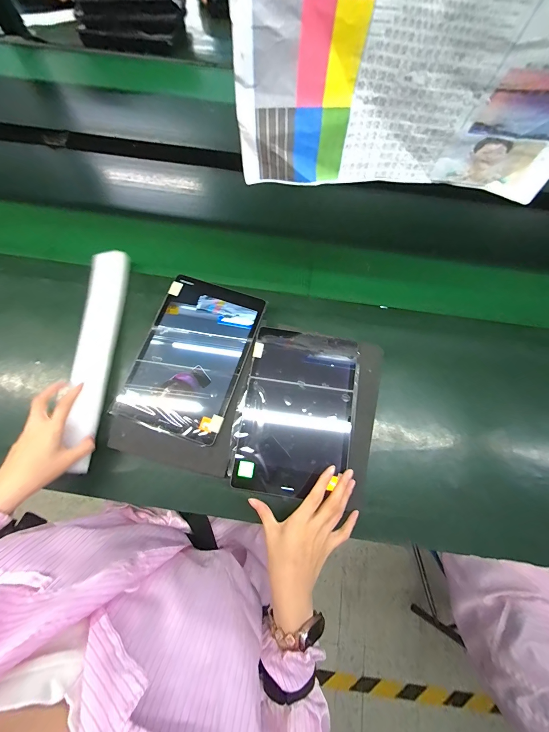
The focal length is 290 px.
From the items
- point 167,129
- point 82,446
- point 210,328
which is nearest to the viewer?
point 82,446

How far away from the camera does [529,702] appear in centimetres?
49.7

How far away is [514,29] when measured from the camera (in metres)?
0.188

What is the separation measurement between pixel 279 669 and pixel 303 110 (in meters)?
0.526

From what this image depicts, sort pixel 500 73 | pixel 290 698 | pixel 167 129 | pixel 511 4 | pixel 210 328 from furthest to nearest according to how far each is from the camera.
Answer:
pixel 167 129 > pixel 210 328 > pixel 290 698 > pixel 500 73 > pixel 511 4

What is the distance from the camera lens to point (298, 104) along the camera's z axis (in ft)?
0.795

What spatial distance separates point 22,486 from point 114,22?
3.485 feet

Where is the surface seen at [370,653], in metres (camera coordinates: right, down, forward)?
(0.300, 0.894, 0.893)

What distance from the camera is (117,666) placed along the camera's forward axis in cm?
18.8

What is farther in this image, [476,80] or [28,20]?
[28,20]

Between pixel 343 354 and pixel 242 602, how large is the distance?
1.136 ft

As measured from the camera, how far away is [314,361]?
0.469m

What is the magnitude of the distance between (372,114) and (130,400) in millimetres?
446

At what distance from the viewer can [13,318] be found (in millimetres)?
503

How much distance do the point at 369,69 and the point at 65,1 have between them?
3.545 ft

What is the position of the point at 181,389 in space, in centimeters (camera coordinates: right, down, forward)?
(-14.7, 3.7, 45.1)

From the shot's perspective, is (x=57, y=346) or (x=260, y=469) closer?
(x=260, y=469)

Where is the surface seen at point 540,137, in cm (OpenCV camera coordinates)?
(22.9, -19.7, 24.7)

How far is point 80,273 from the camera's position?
0.523 m

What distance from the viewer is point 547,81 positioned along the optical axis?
0.210m

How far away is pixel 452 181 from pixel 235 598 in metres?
0.478

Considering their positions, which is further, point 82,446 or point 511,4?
point 82,446

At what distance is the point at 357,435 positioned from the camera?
0.446 m
